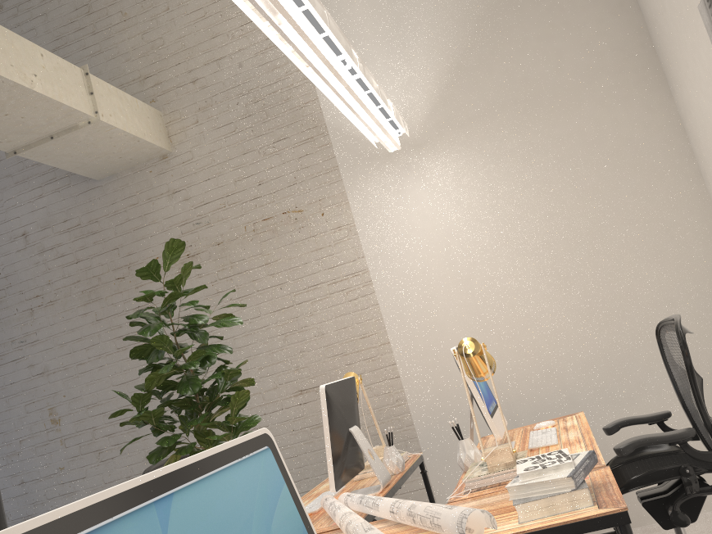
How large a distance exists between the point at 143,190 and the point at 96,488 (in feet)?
6.68

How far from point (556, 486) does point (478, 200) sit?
8.70ft

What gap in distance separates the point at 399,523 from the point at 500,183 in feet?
8.29

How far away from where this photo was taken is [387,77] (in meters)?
4.57

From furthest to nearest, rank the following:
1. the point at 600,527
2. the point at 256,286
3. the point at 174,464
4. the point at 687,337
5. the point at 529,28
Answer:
the point at 256,286
the point at 529,28
the point at 687,337
the point at 600,527
the point at 174,464

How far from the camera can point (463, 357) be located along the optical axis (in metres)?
2.69

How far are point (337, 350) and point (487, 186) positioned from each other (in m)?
1.36

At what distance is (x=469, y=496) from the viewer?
2.42 metres

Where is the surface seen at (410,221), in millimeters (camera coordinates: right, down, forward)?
(337, -280, 4467)

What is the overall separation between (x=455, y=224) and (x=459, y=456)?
6.03 ft

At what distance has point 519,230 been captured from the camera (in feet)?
14.1

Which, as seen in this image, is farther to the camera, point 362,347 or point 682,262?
point 362,347

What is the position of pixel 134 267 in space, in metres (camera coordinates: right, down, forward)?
(-1.50, 0.00, 4.92)

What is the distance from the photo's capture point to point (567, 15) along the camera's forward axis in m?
4.31

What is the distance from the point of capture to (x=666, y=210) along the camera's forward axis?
4.11 m

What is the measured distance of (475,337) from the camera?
170 inches

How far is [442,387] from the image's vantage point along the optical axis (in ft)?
14.3

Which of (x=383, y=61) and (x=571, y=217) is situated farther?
(x=383, y=61)

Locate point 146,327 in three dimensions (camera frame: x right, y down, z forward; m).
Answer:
(-0.64, 0.18, 2.21)

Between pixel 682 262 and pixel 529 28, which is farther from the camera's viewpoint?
pixel 529 28

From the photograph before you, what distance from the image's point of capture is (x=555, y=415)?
418 cm

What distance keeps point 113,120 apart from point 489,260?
7.77ft

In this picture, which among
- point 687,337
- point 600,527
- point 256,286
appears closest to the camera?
point 600,527
